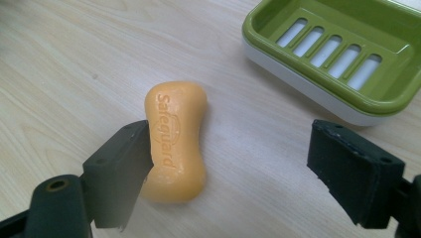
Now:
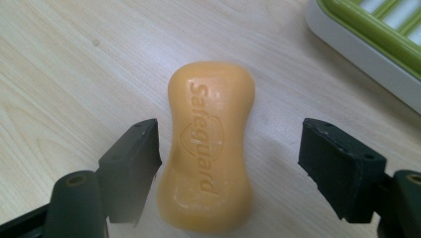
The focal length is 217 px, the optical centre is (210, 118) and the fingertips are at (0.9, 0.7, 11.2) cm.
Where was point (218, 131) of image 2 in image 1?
[176, 124]
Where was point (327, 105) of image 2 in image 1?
[263, 108]
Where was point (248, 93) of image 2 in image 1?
[200, 100]
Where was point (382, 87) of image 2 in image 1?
[302, 94]
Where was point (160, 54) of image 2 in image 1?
[142, 81]
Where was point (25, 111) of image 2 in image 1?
[37, 129]
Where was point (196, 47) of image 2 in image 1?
[168, 74]
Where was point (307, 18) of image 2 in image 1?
[243, 49]
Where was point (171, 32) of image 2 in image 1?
[150, 65]
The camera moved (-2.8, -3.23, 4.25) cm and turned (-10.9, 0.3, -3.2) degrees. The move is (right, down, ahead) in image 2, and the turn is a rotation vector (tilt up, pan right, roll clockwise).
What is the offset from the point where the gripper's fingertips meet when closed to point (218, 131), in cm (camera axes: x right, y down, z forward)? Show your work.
In image 1: (176, 124)
Lens distortion: small
Without the rotation = (176, 124) rotated by (10.9, -0.3, 3.2) degrees = (175, 80)
Shift in y = 80 − 131 = -51 px
Pixels from centre = 80 − 118 = -38 px
Depth = (focal length × move down − pixels from centre × move ahead) ÷ shift = (217 × (-3.23) − (-38) × 4.25) ÷ (-51) = (-700.91 − (-161.5)) ÷ (-51) = -539.41 ÷ (-51) = 10.6 cm
Right of the camera = (x − centre x) × depth ÷ focal length = (218 − 210) × 10.6 ÷ 217 = 0.4 cm
Down from the camera = (y − centre y) × depth ÷ focal length = (131 − 118) × 10.6 ÷ 217 = 0.6 cm
Offset = (right, down, depth) − fingertips = (0.4, 0.6, 10.6) − (0.9, 0.7, 11.2) = (-0.5, -0.1, -0.6) cm
Is that point where the fingertips would close? yes
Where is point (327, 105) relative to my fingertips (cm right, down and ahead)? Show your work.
In image 1: (263, 108)
Lens distortion: small
Without the rotation = (263, 108) rotated by (10.9, -0.3, 3.2) degrees = (265, 69)
Shift in x = 265 − 327 = -62 px
Pixels from centre = 265 − 210 = 55 px
Depth = (focal length × move right − pixels from centre × move ahead) ÷ shift = (217 × (-2.8) − 55 × 4.25) ÷ (-62) = (-607.6 − 233.75) ÷ (-62) = -841.35 ÷ (-62) = 13.6 cm
Right of the camera = (x − centre x) × depth ÷ focal length = (327 − 210) × 13.6 ÷ 217 = 7.3 cm
Down from the camera = (y − centre y) × depth ÷ focal length = (105 − 118) × 13.6 ÷ 217 = -0.8 cm
Offset = (right, down, depth) − fingertips = (7.3, -0.8, 13.6) − (0.9, 0.7, 11.2) = (6.4, -1.5, 2.4) cm
Is that point where the fingertips would close? no
